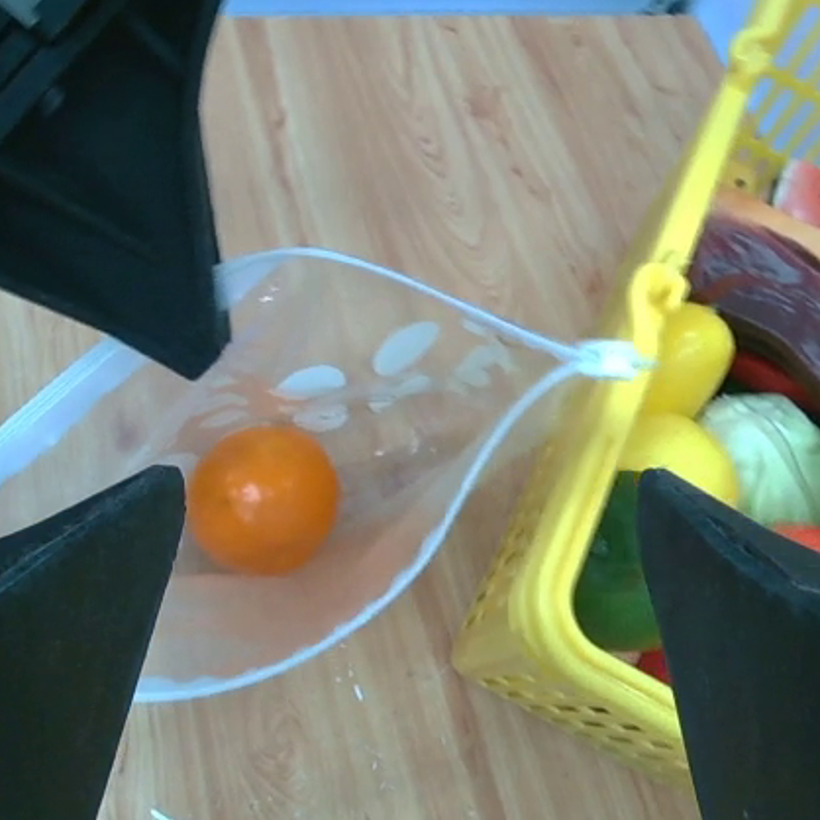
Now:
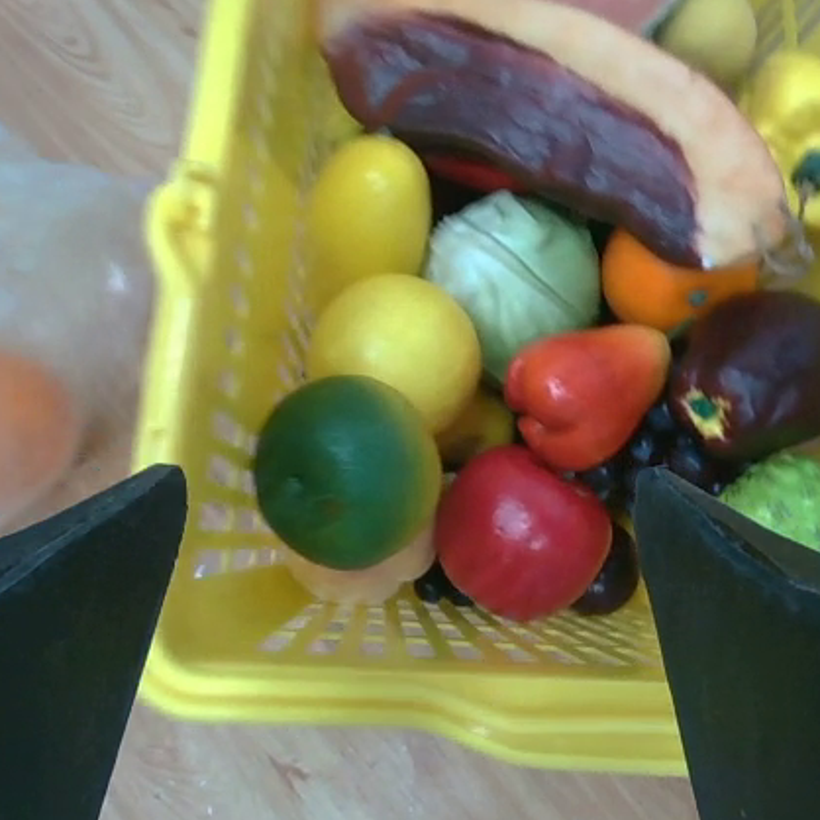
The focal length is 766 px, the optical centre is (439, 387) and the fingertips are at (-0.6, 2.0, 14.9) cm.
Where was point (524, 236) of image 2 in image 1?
[801, 435]
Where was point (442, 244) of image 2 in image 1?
[720, 414]
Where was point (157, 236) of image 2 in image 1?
[639, 298]
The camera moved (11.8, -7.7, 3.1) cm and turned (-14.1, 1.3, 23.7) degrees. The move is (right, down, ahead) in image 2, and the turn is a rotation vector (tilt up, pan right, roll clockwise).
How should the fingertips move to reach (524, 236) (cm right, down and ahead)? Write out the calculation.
In image 1: (801, 435)
Lens distortion: small
Without the rotation = (801, 435) rotated by (14.1, -1.3, -23.7) degrees = (743, 99)
Disparity in x = 743 - 524 = 219 px
Pixels from centre = 743 - 439 = 304 px
Depth = (focal length × move right - pixels from centre × move ahead) / disparity = (766 × 11.8 - 304 × 3.1) / 219 = (9038.8 - 942.4) / 219 = 8096.4 / 219 = 37.0 cm
Right of the camera = (x - centre x) × depth / focal length = (524 - 439) × 37.0 / 766 = 4.1 cm
Down from the camera = (y - centre y) × depth / focal length = (236 - 387) × 37.0 / 766 = -7.3 cm
From the fingertips = (right, down, depth) - fingertips = (4.1, -7.3, 37.0) - (-0.6, 2.0, 14.9) = (4.7, -9.3, 22.1) cm
Between the fingers? no
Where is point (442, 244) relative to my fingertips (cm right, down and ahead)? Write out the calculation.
In image 1: (720, 414)
Lens distortion: small
Without the rotation = (720, 414) rotated by (14.1, -1.3, -23.7) degrees = (659, 112)
Disparity in x = 659 - 442 = 217 px
Pixels from centre = 659 - 439 = 220 px
Depth = (focal length × move right - pixels from centre × move ahead) / disparity = (766 × 11.8 - 220 × 3.1) / 217 = (9038.8 - 682) / 217 = 8356.8 / 217 = 38.5 cm
Right of the camera = (x - centre x) × depth / focal length = (442 - 439) × 38.5 / 766 = 0.2 cm
Down from the camera = (y - centre y) × depth / focal length = (244 - 387) × 38.5 / 766 = -7.2 cm
From the fingertips = (right, down, depth) - fingertips = (0.2, -7.2, 38.5) - (-0.6, 2.0, 14.9) = (0.8, -9.2, 23.6) cm
Between the fingers? no
